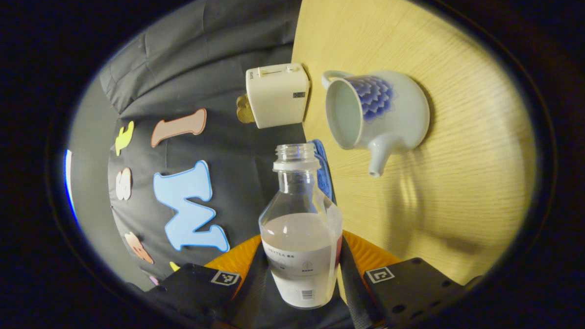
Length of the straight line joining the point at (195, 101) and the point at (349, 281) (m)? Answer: Close to 0.849 m.
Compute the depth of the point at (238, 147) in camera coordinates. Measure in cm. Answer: It's roughly 55.9 cm from the lens.
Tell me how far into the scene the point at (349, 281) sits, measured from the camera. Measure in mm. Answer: It's about 65 mm away.
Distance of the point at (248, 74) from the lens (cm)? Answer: Looks like 34.7 cm.
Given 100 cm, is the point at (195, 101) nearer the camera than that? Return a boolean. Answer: True
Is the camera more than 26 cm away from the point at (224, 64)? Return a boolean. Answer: True
